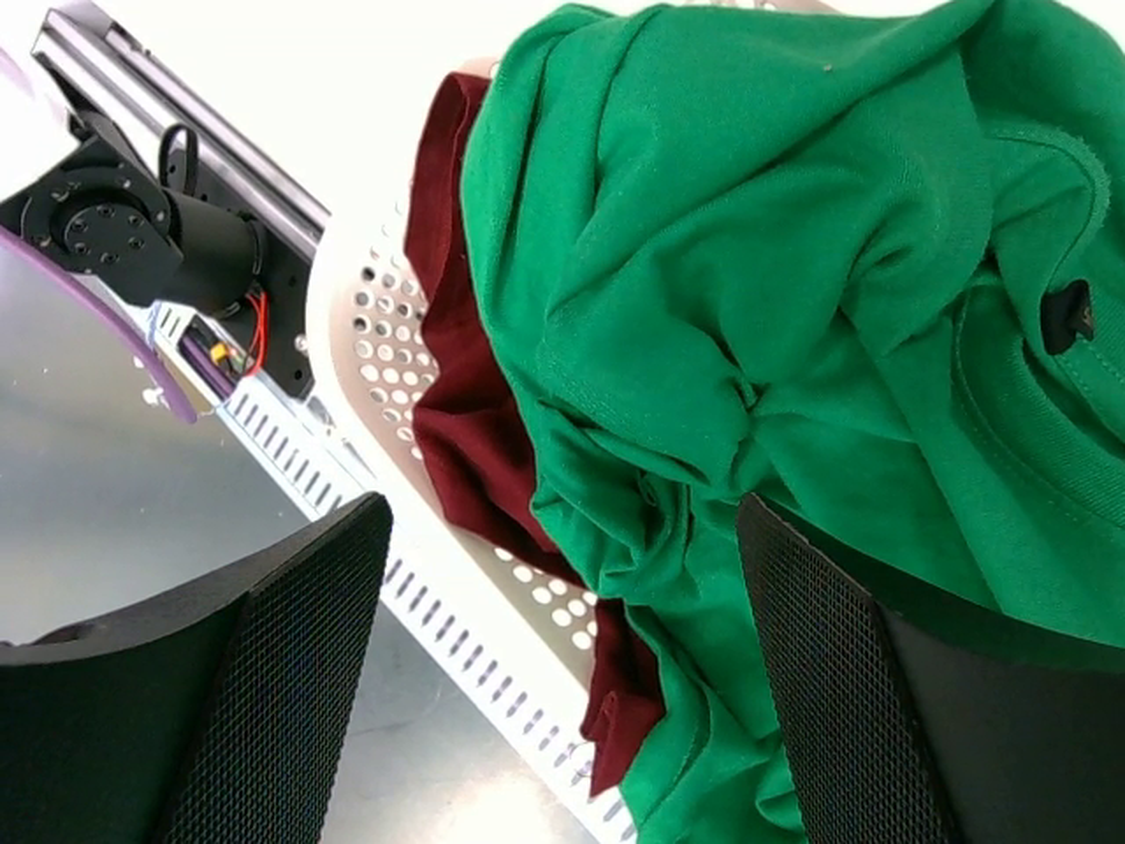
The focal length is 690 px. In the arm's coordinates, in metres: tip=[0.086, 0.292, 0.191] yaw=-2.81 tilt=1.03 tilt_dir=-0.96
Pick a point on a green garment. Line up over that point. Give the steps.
Green garment: pixel (770, 241)
Where the gripper would land: (678, 496)
Gap right in the picture ≈ 0.042 m
Gap up in the picture ≈ 0.058 m
Picture right, in the arm's axes = (cos(yaw), sin(yaw)) = (cos(-2.81), sin(-2.81)) = (-0.946, -0.326)
Picture up, in the arm's axes = (-sin(yaw), cos(yaw)) = (0.326, -0.946)
Move = gap right * picture right + gap up * picture up = 0.042 * (-0.946, -0.326) + 0.058 * (0.326, -0.946) = (-0.021, -0.069) m
Target = tip + move = (0.086, 0.292) + (-0.021, -0.069) = (0.065, 0.223) m
Length of the move = sqrt((-0.021)^2 + (-0.069)^2) = 0.072 m
Lined up already (within 0.02 m)? 0.072 >= 0.02, so no
